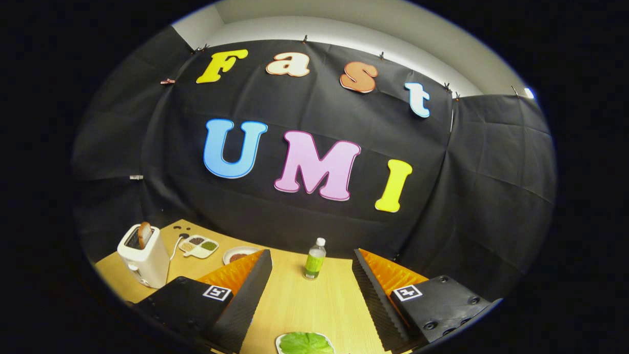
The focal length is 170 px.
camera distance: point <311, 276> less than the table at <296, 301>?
No.
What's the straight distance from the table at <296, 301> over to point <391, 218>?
66.8 centimetres.
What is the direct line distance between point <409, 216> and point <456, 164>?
48.6 centimetres.
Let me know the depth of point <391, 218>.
81.3 centimetres.
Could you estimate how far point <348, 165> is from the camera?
76.2 centimetres.
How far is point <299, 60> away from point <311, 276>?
117.2 centimetres.
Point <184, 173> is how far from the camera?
72.7 centimetres.
